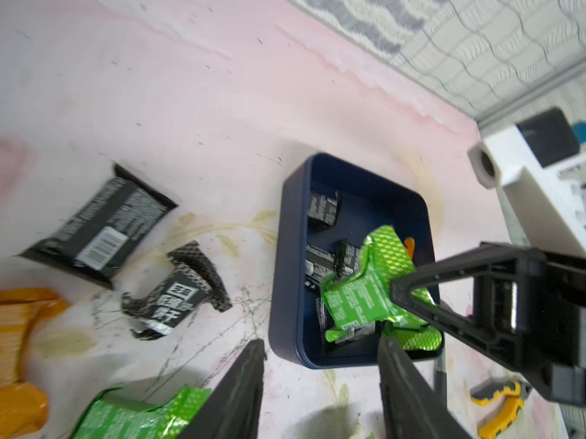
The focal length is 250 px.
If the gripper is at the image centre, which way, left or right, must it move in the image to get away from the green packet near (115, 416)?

right

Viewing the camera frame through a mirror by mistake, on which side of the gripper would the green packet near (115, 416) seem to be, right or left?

right

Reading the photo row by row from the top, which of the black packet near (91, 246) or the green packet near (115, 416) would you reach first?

the black packet

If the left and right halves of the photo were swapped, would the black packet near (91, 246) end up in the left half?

no

